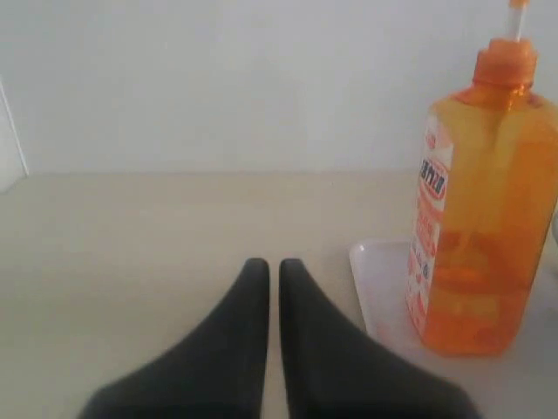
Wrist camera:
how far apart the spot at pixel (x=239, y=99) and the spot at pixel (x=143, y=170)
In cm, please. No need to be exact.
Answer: ~20 cm
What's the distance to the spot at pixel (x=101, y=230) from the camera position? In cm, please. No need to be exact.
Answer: ~53 cm
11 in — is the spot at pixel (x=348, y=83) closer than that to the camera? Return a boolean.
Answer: false
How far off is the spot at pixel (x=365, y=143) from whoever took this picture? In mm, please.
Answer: ~663 mm
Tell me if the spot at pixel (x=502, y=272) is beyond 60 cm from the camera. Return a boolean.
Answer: false
